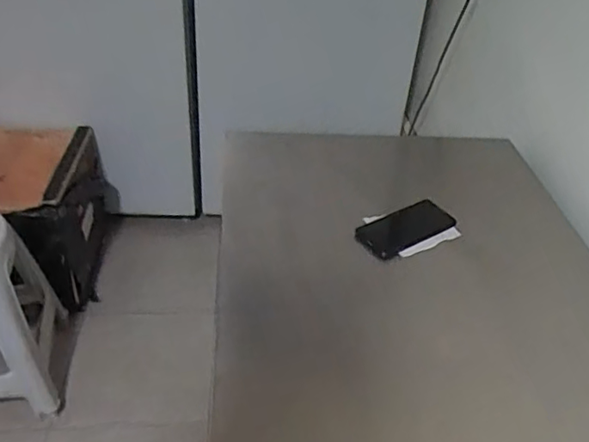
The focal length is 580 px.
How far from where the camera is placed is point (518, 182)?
39.49 inches

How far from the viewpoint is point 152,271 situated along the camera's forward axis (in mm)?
1910

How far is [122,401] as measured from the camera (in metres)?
1.739

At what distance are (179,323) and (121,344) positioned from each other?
0.178 meters

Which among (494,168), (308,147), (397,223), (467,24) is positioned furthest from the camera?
(467,24)

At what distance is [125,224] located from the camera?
2.187 m

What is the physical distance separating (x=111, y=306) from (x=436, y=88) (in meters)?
1.183

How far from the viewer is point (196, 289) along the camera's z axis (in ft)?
6.224

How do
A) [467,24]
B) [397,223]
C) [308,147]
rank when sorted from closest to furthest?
1. [397,223]
2. [308,147]
3. [467,24]

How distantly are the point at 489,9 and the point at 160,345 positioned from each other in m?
1.334

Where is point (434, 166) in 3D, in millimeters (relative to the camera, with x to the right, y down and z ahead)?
(275, -107, 1117)

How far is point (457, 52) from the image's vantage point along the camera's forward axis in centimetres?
153.5

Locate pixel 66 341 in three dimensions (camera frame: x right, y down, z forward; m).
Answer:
(-0.668, 0.356, 1.758)

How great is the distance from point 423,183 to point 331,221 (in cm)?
19.5

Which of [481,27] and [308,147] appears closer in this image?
[308,147]

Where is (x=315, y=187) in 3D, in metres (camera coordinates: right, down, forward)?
(0.043, -0.066, 1.145)

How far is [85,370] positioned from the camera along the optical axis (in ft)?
5.749

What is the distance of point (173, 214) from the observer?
7.294 ft

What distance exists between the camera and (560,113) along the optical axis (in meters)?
1.143

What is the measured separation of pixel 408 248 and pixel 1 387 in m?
1.105

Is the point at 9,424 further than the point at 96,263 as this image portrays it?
No

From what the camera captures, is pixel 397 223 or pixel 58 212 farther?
pixel 58 212

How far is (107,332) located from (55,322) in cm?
14.9
